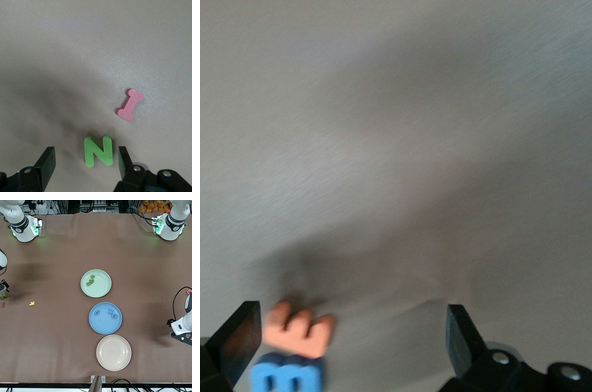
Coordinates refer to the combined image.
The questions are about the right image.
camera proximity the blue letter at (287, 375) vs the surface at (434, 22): the surface at (434, 22)
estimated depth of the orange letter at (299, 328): 6.1 inches
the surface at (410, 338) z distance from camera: 6.3 inches
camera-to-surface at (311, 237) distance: 6.0 inches
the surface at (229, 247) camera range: 6.1 inches
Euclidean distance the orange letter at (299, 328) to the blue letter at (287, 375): 1.2 inches
